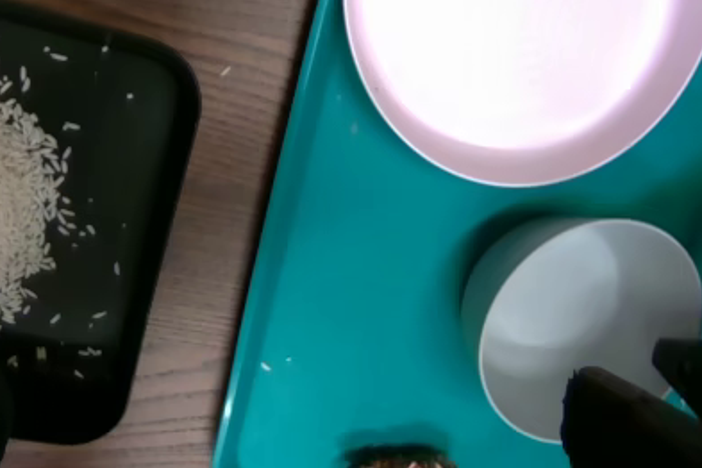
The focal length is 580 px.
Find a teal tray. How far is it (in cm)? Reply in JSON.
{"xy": [352, 368], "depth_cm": 32.1}
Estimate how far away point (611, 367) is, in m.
0.334
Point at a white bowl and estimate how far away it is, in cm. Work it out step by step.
Location: (583, 288)
Edge pixels: (479, 362), (692, 264)
Span in pixels = √((692 − 479)² + (362 − 264)²) = 234 px
True span ≈ 12.1 cm
Depth = focal length × true span / span in pixels = 580 × 12.1 / 234 = 30.0 cm
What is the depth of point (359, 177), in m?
0.295
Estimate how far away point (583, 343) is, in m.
0.334
